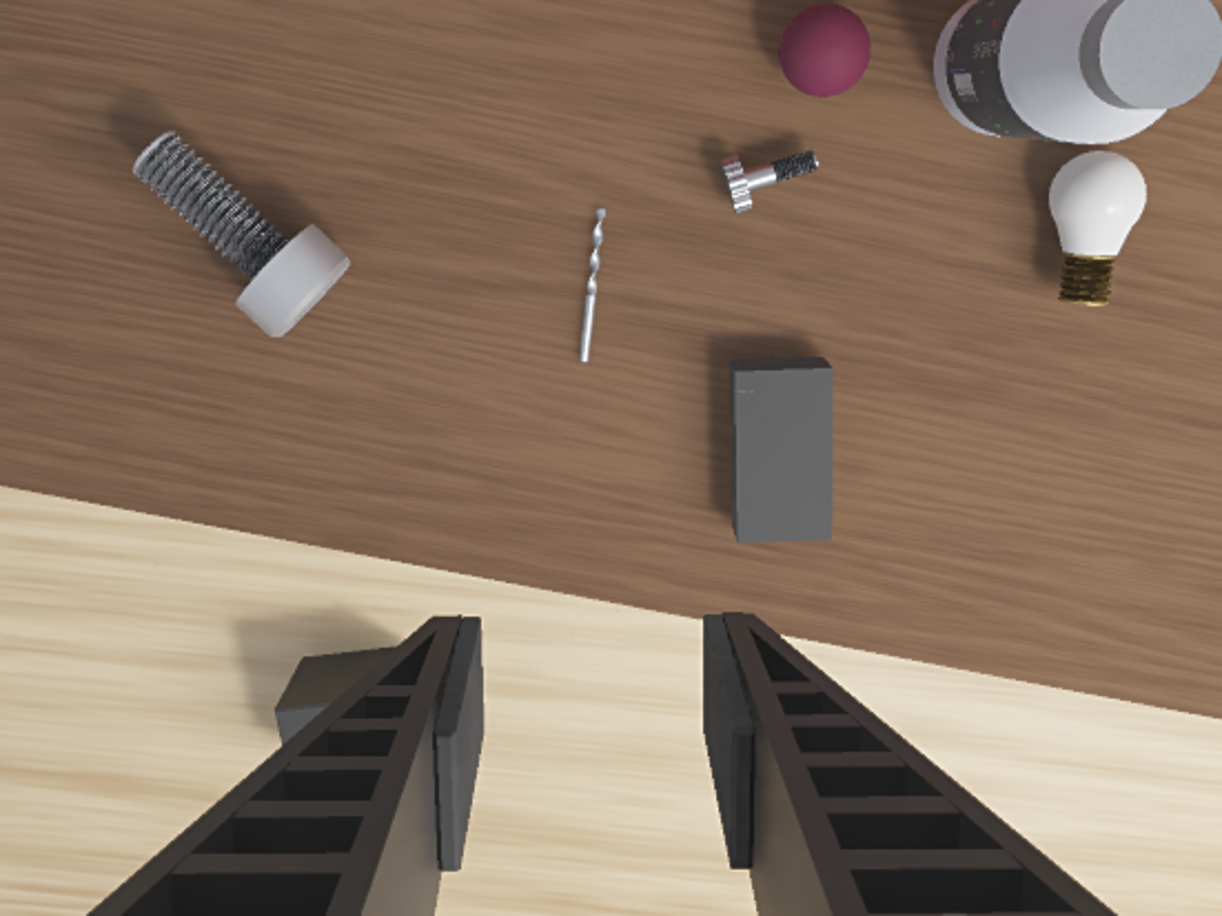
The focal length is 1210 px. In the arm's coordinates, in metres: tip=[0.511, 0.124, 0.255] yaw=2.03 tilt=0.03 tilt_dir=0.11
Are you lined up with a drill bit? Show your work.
Drill bit: pixel (591, 291)
Spot straight below the gripper: (597, 289)
Error right in the image ≈ -0.003 m
Error up in the image ≈ -0.001 m
Image right, in the arm's axes = (cos(yaw), sin(yaw)) = (cos(2.03), sin(2.03)) = (-0.443, 0.896)
Image up, in the arm's axes = (-sin(yaw), cos(yaw)) = (-0.896, -0.443)
Move = error right × image right + error up × image up = -0.003 × (-0.443, 0.896) + (-0.001) × (-0.896, -0.443) = (0.002, -0.002) m
New position = tip + move = (0.511, 0.124) + (0.002, -0.002) = (0.513, 0.122) m
Length of the move = √(0.002² + (-0.002)²) = 0.003 m
Lined up (within 0.02 m)? 0.003 < 0.02, so yes
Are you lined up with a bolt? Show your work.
Bolt: pixel (761, 176)
Spot straight below the gripper: (597, 289)
Error right in the image ≈ 0.055 m
Error up in the image ≈ 0.040 m
Image right, in the arm's axes = (cos(yaw), sin(yaw)) = (cos(2.03), sin(2.03)) = (-0.443, 0.896)
Image up, in the arm's axes = (-sin(yaw), cos(yaw)) = (-0.896, -0.443)
Move = error right × image right + error up × image up = 0.055 × (-0.443, 0.896) + 0.040 × (-0.896, -0.443) = (-0.060, 0.032) m
New position = tip + move = (0.511, 0.124) + (-0.060, 0.032) = (0.451, 0.156) m
Length of the move = √((-0.060)² + 0.032²) = 0.068 m
Lined up (within 0.02 m)? 0.068 ≥ 0.02, so no
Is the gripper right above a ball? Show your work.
Ball: pixel (823, 49)
Spot straight below the gripper: (597, 289)
Error right in the image ≈ 0.073 m
Error up in the image ≈ 0.079 m
Image right, in the arm's axes = (cos(yaw), sin(yaw)) = (cos(2.03), sin(2.03)) = (-0.443, 0.896)
Image up, in the arm's axes = (-sin(yaw), cos(yaw)) = (-0.896, -0.443)
Move = error right × image right + error up × image up = 0.073 × (-0.443, 0.896) + 0.079 × (-0.896, -0.443) = (-0.103, 0.030) m
New position = tip + move = (0.511, 0.124) + (-0.103, 0.030) = (0.408, 0.154) m
Length of the move = √((-0.103)² + 0.030²) = 0.107 m
Lined up (within 0.02 m)? 0.107 ≥ 0.02, so no
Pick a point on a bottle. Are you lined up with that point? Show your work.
Bottle: pixel (1076, 54)
Spot straight below the gripper: (597, 289)
Error right in the image ≈ 0.125 m
Error up in the image ≈ 0.074 m
Image right, in the arm's axes = (cos(yaw), sin(yaw)) = (cos(2.03), sin(2.03)) = (-0.443, 0.896)
Image up, in the arm's axes = (-sin(yaw), cos(yaw)) = (-0.896, -0.443)
Move = error right × image right + error up × image up = 0.125 × (-0.443, 0.896) + 0.074 × (-0.896, -0.443) = (-0.122, 0.079) m
New position = tip + move = (0.511, 0.124) + (-0.122, 0.079) = (0.389, 0.203) m
Length of the move = √((-0.122)² + 0.079²) = 0.145 m
Lined up (within 0.02 m)? 0.145 ≥ 0.02, so no
